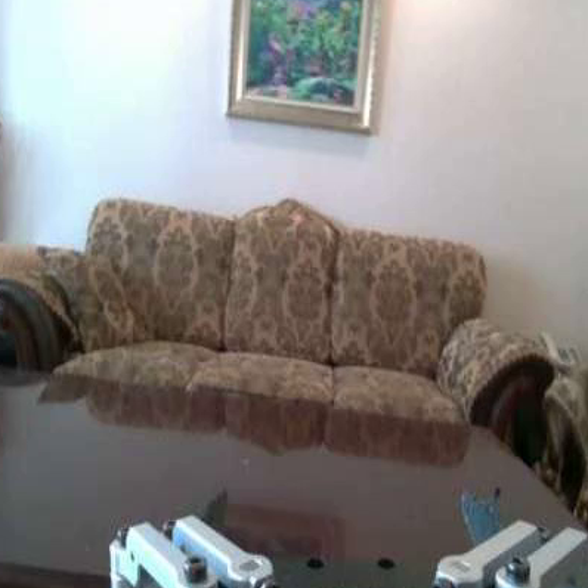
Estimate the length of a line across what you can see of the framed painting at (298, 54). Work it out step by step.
Physical size ≈ 77.9 cm
Endpoints: (233, 51), (375, 58)
Apparent size = √((375 - 233)² + (58 - 51)²) = 142 px
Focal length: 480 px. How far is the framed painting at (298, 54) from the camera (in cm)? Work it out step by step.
Distance from the camera = focal length · physical size / apparent size = 480 · 77.9 / 142 = 263.3 cm
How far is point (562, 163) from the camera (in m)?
2.653
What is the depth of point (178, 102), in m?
2.699
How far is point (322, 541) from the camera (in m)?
0.798
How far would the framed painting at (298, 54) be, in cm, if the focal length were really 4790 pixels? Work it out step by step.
Distance from the camera = focal length · physical size / apparent size = 4790 · 77.9 / 142 = 2627.8 cm
